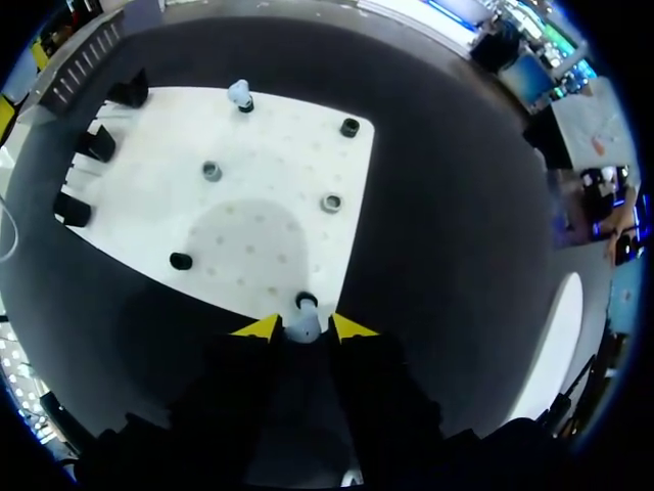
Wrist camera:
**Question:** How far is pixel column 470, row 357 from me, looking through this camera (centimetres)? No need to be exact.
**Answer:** 14 centimetres

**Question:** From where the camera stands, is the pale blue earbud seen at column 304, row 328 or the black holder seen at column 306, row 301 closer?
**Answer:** The pale blue earbud

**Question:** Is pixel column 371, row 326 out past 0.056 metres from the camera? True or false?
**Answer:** True

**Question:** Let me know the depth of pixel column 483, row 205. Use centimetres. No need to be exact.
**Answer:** 16 centimetres

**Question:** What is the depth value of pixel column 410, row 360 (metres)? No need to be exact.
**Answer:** 0.13 metres

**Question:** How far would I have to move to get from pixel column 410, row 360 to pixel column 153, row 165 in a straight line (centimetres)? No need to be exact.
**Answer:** 24 centimetres

